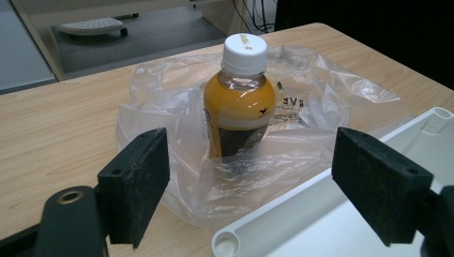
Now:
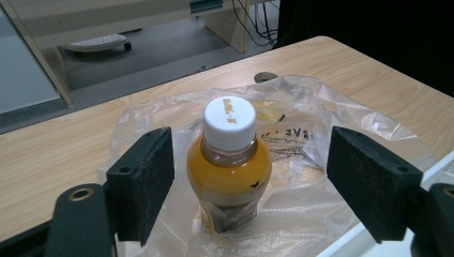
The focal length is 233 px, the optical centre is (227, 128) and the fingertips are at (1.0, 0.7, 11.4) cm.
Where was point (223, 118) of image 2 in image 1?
[241, 46]
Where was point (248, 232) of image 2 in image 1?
[254, 156]
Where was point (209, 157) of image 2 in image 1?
[225, 86]
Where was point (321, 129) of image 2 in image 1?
[316, 97]
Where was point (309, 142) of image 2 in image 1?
[305, 109]
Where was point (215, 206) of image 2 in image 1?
[227, 130]
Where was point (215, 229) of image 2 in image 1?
[225, 155]
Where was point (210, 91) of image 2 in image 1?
[217, 55]
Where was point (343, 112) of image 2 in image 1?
[336, 80]
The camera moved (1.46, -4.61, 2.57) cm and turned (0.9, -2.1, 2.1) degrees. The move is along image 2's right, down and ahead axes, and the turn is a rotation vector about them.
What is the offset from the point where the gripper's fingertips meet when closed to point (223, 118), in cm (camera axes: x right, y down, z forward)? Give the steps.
Match in image 1: (241, 46)
Lens distortion: small
Corrected for the turn = (241, 46) rotated by (-0.9, 2.1, -2.1) degrees = (247, 49)
Disparity in y = 49 − 118 = -69 px
Pixels from centre = 49 − 128 = -79 px
Depth = (focal length × move down − pixels from centre × move ahead) / disparity = (233 × (-4.61) − (-79) × 2.57) / (-69) = (-1074.13 − (-203.03)) / (-69) = -871.1 / (-69) = 12.6 cm
Right of the camera = (x − centre x) × depth / focal length = (223 − 227) × 12.6 / 233 = -0.2 cm
Down from the camera = (y − centre y) × depth / focal length = (118 − 128) × 12.6 / 233 = -0.5 cm
Offset = (right, down, depth) − fingertips = (-0.2, -0.5, 12.6) − (1.0, 0.7, 11.4) = (-1.2, -1.2, 1.2) cm
Is that point where the fingertips would close? no
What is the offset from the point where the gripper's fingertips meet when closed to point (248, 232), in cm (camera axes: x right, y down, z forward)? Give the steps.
Match in image 1: (254, 156)
Lens distortion: small
Corrected for the turn = (254, 156) rotated by (-0.9, 2.1, -2.1) degrees = (264, 159)
Disparity in y = 159 − 232 = -73 px
Pixels from centre = 159 − 128 = 31 px
Depth = (focal length × move down − pixels from centre × move ahead) / disparity = (233 × (-4.61) − 31 × 2.57) / (-73) = (-1074.13 − 79.67) / (-73) = -1153.8 / (-73) = 15.8 cm
Right of the camera = (x − centre x) × depth / focal length = (248 − 227) × 15.8 / 233 = 1.4 cm
Down from the camera = (y − centre y) × depth / focal length = (232 − 128) × 15.8 / 233 = 7.1 cm
Offset = (right, down, depth) − fingertips = (1.4, 7.1, 15.8) − (1.0, 0.7, 11.4) = (0.4, 6.4, 4.4) cm
Is that point where the fingertips would close? no
